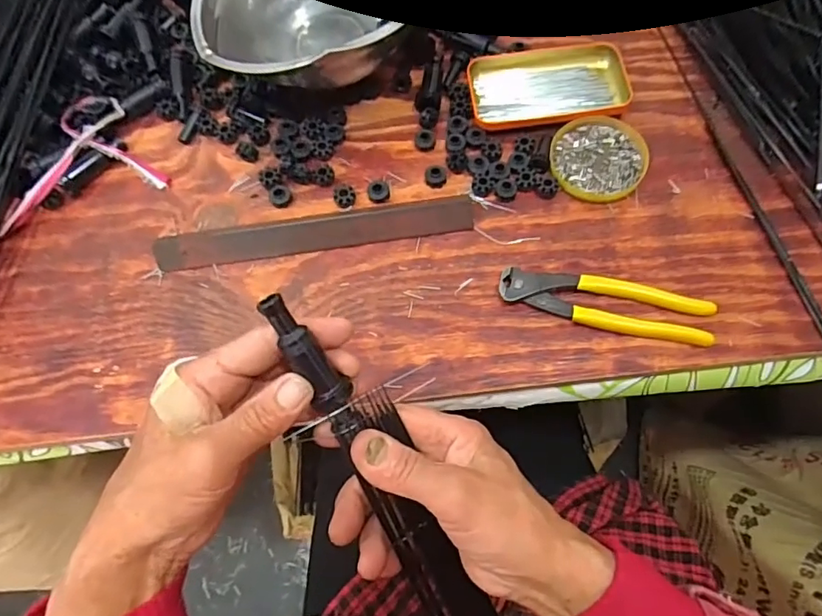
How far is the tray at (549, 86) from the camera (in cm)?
49.9
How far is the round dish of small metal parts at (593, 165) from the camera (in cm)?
47.3
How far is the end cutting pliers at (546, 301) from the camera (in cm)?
41.9
